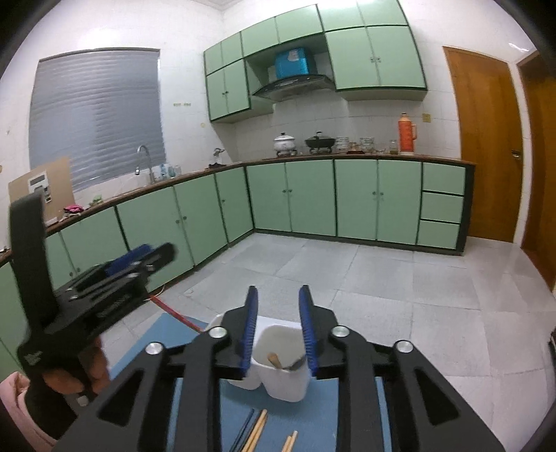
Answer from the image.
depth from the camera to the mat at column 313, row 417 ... 23 cm
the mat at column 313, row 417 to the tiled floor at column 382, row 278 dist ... 126 cm
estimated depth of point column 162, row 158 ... 178 cm
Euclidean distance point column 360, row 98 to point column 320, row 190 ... 104 cm
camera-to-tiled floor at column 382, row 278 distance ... 131 cm
